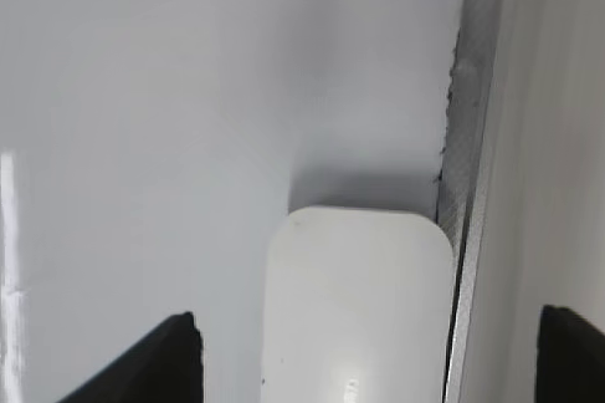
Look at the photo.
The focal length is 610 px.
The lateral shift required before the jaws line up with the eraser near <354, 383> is 0.3 cm left.
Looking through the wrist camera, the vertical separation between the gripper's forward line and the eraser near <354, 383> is 8.6 cm down.
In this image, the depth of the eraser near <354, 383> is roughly 24.4 cm.
